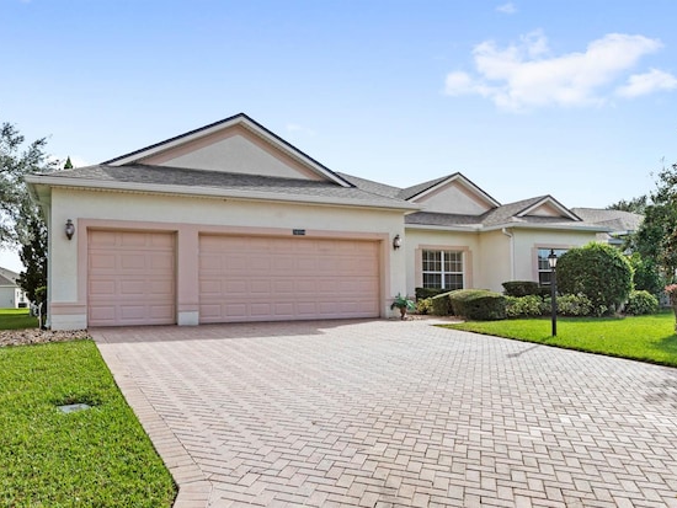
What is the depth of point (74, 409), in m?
5.164
